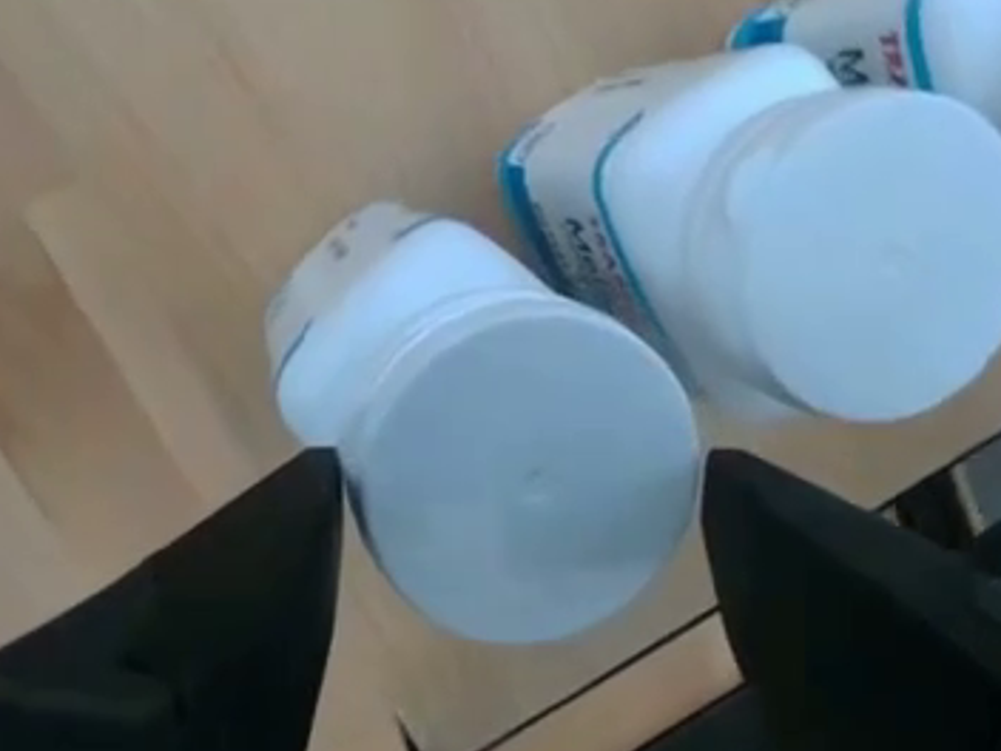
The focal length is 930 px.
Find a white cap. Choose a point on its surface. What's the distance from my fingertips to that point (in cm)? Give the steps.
Where the fingertips would meet: pixel (526, 496), depth ≈ 10.9 cm
White cap: pixel (860, 257), depth ≈ 10.7 cm
Forward = object depth - fingertip depth = 10.7 - 10.9 = -0.2 cm
Right of the fingertips ≈ 3.8 cm
Down from the fingertips ≈ -2.8 cm
Distance = sqrt(forward^2 + right^2 + down^2) = sqrt((-0.2)^2 + 3.8^2 + (-2.8)^2) = 4.7 cm
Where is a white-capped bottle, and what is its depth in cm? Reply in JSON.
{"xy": [777, 214], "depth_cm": 10.5}
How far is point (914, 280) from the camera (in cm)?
10.9
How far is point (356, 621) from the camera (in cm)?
19.0
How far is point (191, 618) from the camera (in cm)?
6.5
